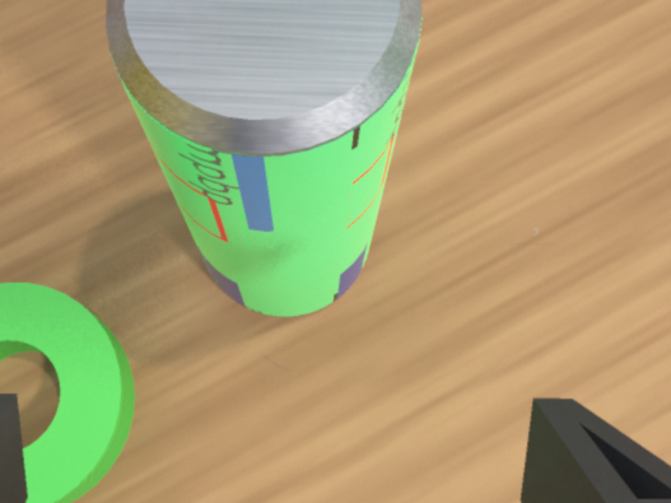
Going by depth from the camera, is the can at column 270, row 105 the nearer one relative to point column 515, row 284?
yes
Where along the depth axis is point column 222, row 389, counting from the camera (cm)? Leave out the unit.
24.8
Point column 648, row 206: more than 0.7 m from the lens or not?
no
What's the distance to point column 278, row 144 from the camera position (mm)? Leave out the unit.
129
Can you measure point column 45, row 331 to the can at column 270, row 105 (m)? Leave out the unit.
0.135
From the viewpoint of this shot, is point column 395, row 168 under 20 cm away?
no
